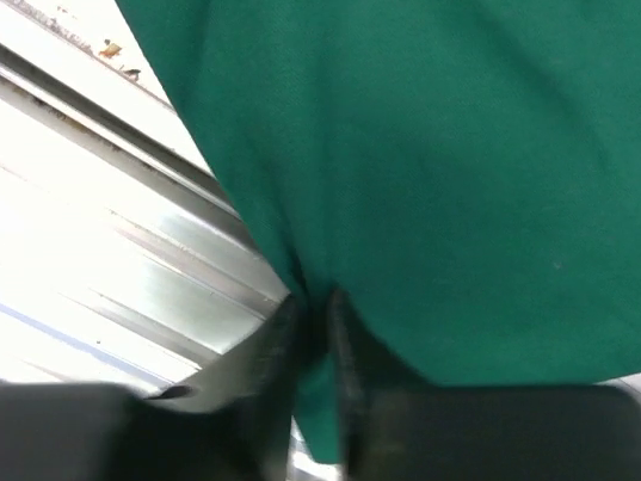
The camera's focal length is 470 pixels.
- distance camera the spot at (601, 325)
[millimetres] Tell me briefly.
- The spot at (601, 325) sits 161mm from the camera.
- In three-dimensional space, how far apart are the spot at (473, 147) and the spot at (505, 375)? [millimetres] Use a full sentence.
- A straight line from the spot at (473, 147) to the spot at (505, 375) would be 84mm long.
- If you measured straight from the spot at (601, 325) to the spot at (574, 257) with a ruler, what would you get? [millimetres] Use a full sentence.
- The actual distance between the spot at (601, 325) and the spot at (574, 257) is close to 30mm.
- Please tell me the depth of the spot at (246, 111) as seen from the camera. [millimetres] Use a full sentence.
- The image puts the spot at (246, 111) at a depth of 125mm.
